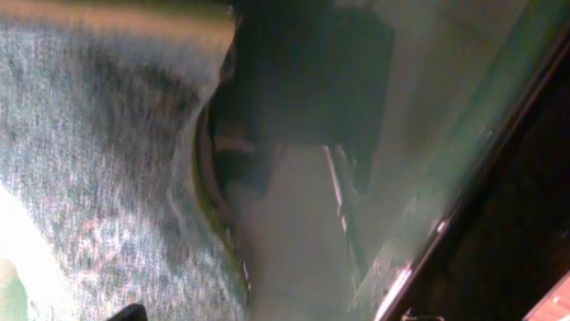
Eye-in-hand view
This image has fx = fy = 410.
[request] If I'm looking through this camera, how far away is the point at column 486, row 113 (cm)? Leave out the unit.
[reply] 10.8
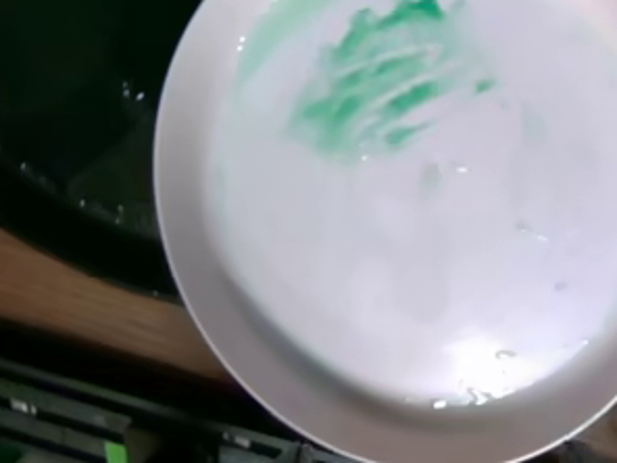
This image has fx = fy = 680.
[request] If I'm looking through this camera, how far away is the point at column 434, row 330 (cm)? Leave out the unit.
[reply] 23.9
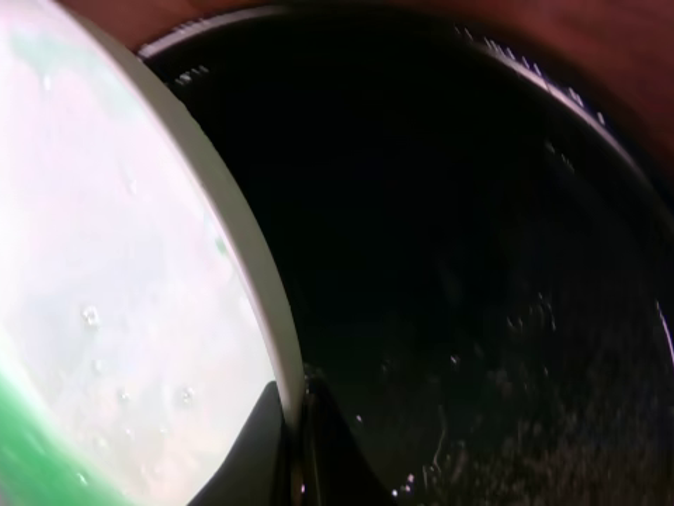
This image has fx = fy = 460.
[request] If I'm looking through this camera, how far away is the point at column 399, row 457 (cm)? Leave out the unit.
[reply] 20.8
